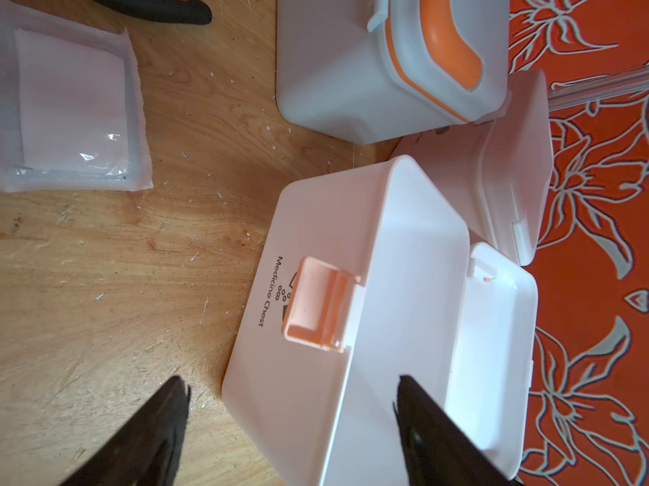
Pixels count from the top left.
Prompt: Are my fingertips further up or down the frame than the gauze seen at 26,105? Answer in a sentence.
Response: The fingertips are further down in the frame.

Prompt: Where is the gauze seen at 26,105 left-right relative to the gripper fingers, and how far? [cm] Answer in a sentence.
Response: Laterally, the gauze seen at 26,105 lies away from the gripper tips by 15.2 cm to the left.

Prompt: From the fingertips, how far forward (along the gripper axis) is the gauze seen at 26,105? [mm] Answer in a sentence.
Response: Looking down the gripper's axis, the fingertips are behind the gauze seen at 26,105 by 107 mm.

